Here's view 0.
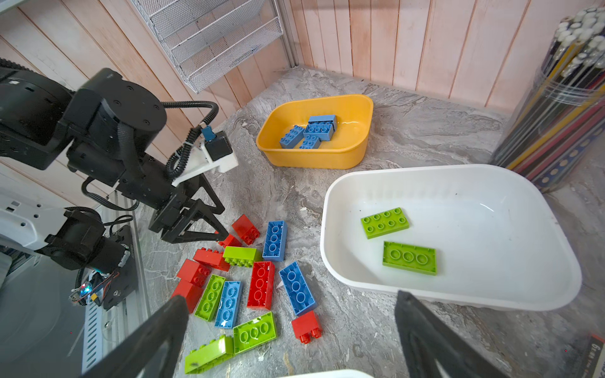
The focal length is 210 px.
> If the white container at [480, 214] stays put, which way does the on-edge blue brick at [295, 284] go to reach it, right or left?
right
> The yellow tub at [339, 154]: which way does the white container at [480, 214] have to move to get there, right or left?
left
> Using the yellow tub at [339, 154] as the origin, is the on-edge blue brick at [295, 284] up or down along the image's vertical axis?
down
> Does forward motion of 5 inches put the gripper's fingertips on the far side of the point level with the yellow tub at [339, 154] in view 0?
nope
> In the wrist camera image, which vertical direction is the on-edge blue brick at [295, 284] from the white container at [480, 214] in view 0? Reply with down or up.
down
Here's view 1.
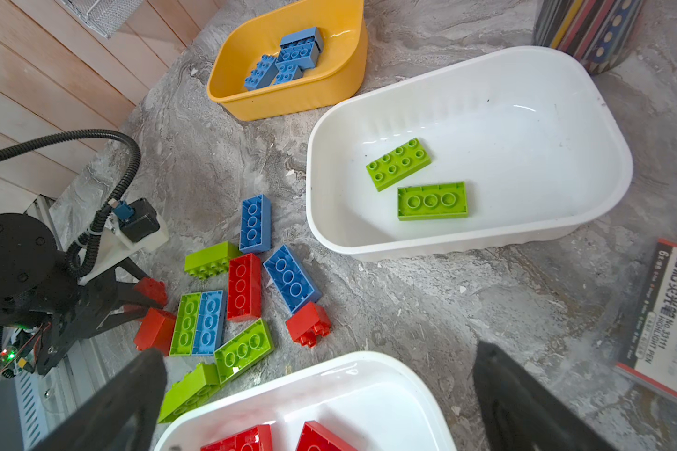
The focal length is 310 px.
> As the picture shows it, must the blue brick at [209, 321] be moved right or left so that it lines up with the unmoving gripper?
right
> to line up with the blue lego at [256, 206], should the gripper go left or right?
left
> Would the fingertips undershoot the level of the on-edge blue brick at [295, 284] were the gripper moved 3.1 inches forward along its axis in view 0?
yep
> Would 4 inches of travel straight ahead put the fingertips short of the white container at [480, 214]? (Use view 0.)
yep
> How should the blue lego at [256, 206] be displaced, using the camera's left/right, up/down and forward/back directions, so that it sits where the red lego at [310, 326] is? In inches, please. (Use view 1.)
right: 2.7 inches, down: 3.8 inches, back: 4.0 inches
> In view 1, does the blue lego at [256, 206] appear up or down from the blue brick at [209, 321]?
up
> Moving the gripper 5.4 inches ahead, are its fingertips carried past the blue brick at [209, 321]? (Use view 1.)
nope
